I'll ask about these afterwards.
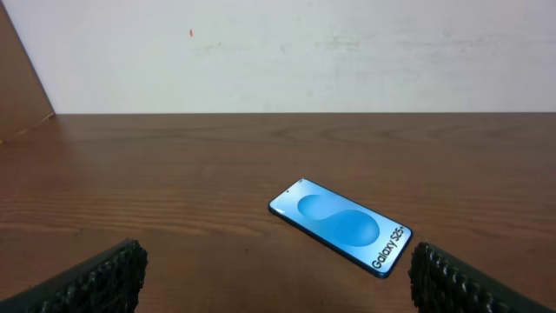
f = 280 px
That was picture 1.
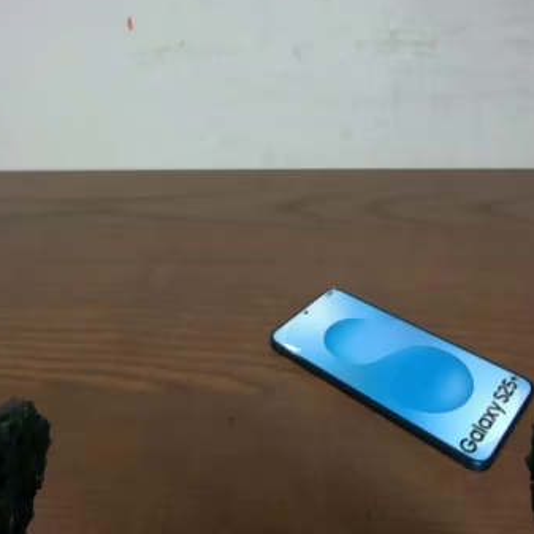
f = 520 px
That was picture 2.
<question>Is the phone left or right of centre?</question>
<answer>right</answer>
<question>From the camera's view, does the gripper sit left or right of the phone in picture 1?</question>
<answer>left</answer>
